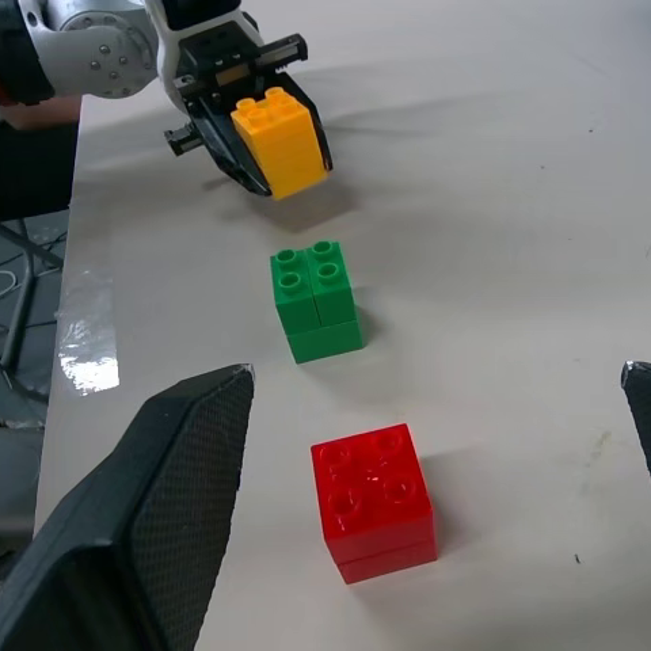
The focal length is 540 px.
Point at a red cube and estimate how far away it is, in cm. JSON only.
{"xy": [375, 502], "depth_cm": 14.5}
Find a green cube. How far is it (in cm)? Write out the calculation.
Location: (290, 274)
Opposite edges: (284, 250), (301, 331)
Size in the image = √((301 − 284)² + (331 − 250)²) = 83 px
Real size ≈ 3.5 cm
Distance = focal length × real size / size in the image = 540 × 3.5 / 83 = 22.8 cm
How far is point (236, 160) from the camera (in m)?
0.26
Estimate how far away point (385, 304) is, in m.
0.24
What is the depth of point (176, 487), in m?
0.07
